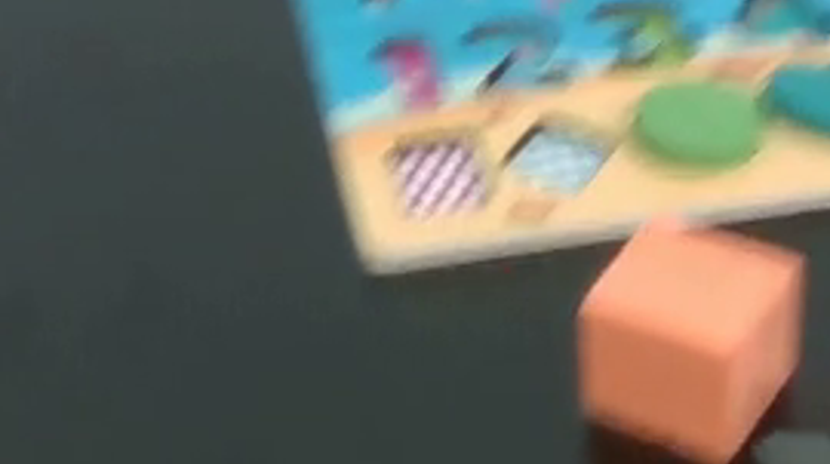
Which way the orange cube located at [690, 324] moves to reach the board located at [490, 32], left or right in the image: left.
The answer for where the board located at [490, 32] is vertically in the image relative to the orange cube located at [690, 324] is up.
